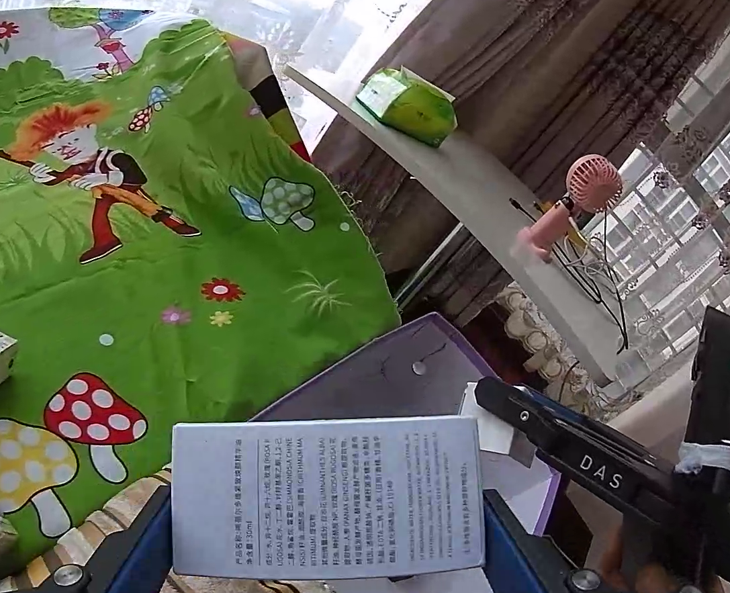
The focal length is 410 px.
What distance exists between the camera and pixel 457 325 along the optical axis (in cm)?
163.8

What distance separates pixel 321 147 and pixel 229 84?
60.4 centimetres

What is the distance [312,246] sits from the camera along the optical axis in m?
0.413

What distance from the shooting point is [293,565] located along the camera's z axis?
3.34 inches

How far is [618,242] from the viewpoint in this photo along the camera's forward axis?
1.504 m

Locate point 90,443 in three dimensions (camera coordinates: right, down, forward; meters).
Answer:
(-0.153, 0.076, 0.184)

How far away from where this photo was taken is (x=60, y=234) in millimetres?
267

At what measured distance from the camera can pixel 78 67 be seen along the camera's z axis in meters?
0.379

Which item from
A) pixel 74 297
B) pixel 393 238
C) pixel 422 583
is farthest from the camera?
pixel 393 238

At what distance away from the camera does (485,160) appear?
91.8 centimetres

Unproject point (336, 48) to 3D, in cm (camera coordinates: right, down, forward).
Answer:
(-4.6, -53.8, 77.4)

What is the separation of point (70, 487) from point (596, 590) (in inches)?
9.12

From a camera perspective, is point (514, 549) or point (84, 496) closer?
point (514, 549)

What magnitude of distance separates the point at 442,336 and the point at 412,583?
26.9 cm

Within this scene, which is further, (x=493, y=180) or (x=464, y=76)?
(x=464, y=76)

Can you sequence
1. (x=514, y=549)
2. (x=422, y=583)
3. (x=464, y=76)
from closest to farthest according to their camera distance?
(x=514, y=549)
(x=422, y=583)
(x=464, y=76)

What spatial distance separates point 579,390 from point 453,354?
1349 mm

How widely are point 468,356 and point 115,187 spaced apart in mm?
411

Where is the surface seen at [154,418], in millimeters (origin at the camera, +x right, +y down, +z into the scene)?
(-125, 69, 217)

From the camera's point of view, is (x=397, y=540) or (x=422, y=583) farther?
(x=422, y=583)

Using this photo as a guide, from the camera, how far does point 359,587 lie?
0.302m

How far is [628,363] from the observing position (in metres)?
1.412

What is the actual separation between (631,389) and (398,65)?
143.1 cm
